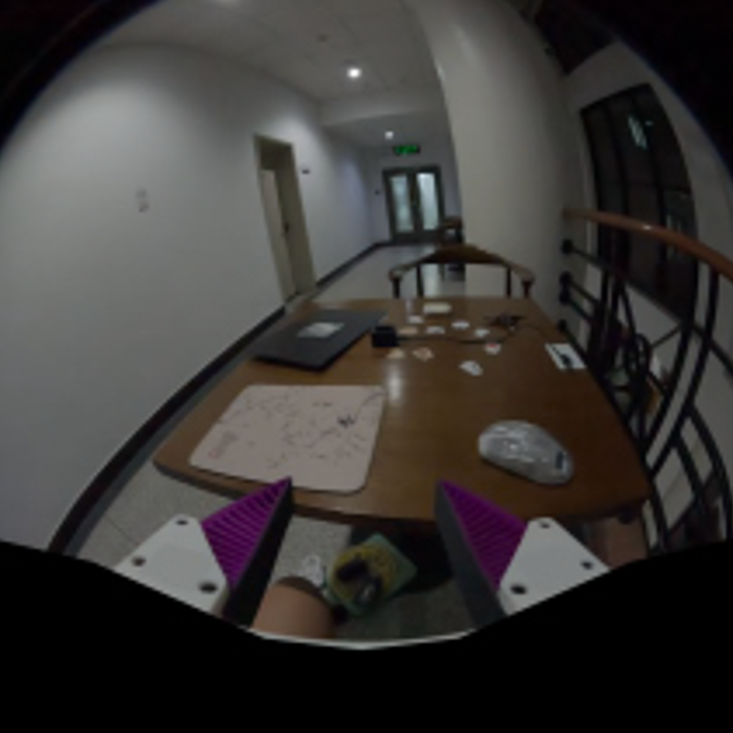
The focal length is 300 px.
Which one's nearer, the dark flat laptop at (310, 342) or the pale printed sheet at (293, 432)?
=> The nearer one is the pale printed sheet.
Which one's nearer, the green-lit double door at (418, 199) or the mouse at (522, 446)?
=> The nearer one is the mouse.
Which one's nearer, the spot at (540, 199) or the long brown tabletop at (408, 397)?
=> The nearer one is the long brown tabletop at (408, 397).
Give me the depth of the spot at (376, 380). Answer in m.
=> Looks like 0.519 m.
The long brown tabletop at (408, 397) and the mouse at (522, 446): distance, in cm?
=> They're about 20.1 cm apart.
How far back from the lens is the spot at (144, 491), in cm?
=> 126.4 cm from the camera.
